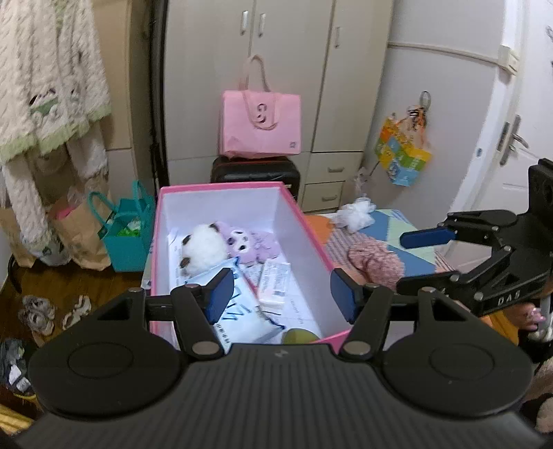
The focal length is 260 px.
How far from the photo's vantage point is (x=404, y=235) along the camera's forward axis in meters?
0.240

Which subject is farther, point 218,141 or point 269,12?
point 218,141

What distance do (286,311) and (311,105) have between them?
1.002 m

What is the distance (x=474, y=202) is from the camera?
0.850 metres

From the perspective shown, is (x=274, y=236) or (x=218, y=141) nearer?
(x=274, y=236)

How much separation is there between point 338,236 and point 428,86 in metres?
0.877

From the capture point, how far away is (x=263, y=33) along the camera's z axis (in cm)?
85.0

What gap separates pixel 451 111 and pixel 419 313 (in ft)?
3.419

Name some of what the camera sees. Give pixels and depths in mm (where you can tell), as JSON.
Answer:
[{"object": "purple plush", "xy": [249, 242], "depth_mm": 412}, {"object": "pink bag", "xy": [261, 124], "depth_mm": 969}, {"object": "pink box", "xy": [311, 238], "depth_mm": 340}, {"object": "small tissue pack", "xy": [275, 283], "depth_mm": 366}, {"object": "teal bag", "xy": [128, 231]}, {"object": "blue-and-white wipes pack", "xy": [242, 311], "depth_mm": 296}]

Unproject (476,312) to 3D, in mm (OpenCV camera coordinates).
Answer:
(130, 66, 124)

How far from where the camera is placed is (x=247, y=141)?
3.167ft

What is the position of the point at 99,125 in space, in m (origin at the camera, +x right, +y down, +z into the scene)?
(-0.796, -0.387, 0.886)

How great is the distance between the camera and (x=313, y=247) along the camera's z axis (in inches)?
13.22

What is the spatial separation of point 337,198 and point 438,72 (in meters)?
0.930

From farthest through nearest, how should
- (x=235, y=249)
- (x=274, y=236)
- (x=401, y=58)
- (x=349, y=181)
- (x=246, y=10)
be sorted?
(x=349, y=181) → (x=401, y=58) → (x=246, y=10) → (x=274, y=236) → (x=235, y=249)

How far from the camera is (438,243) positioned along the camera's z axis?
22.4 cm

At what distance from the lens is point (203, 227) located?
360 millimetres

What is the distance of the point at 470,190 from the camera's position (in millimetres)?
812
